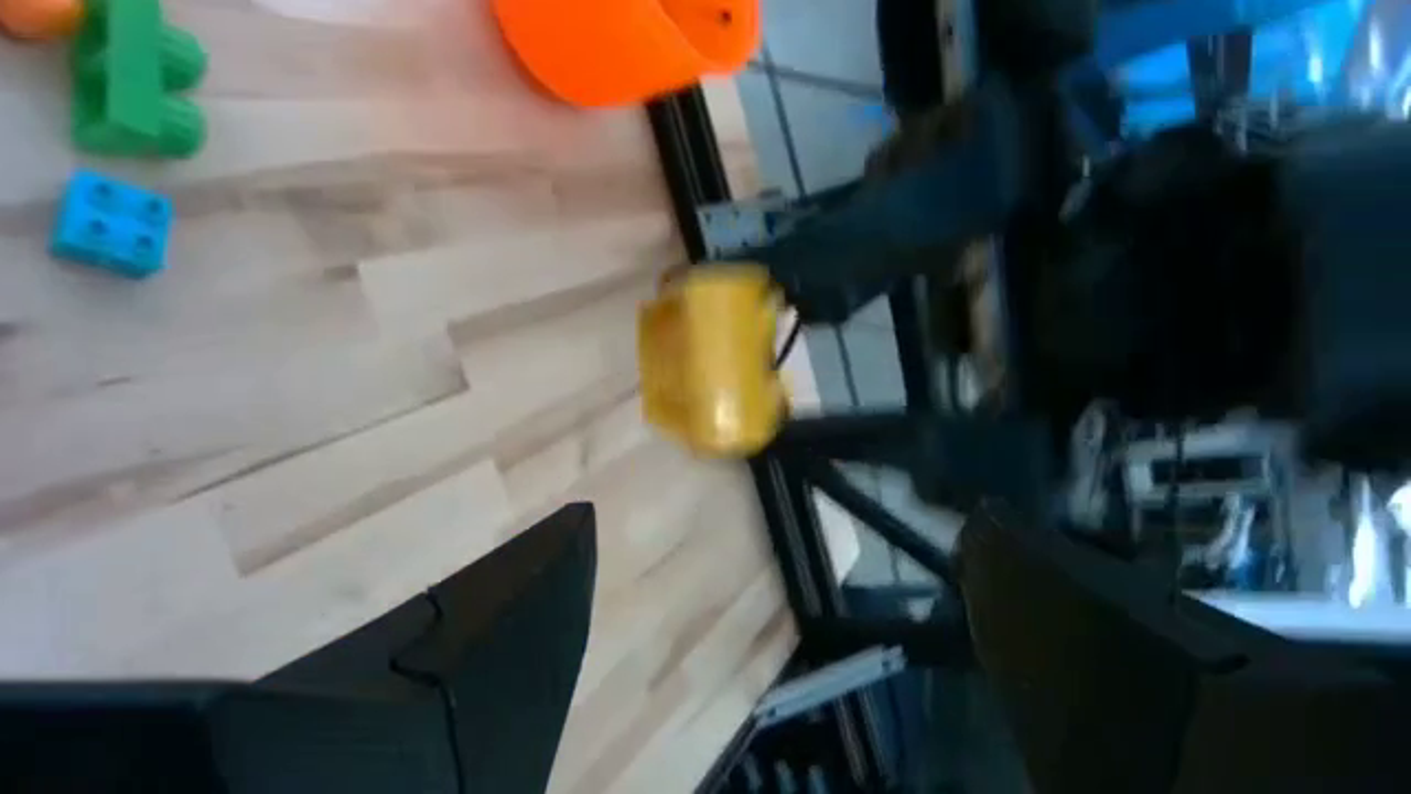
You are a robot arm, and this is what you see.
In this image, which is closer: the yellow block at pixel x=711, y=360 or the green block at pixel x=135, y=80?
the yellow block

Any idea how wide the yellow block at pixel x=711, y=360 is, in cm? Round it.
3 centimetres

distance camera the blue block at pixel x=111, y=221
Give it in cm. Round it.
28 centimetres

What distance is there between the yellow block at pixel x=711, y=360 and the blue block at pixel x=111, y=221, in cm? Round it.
28 centimetres

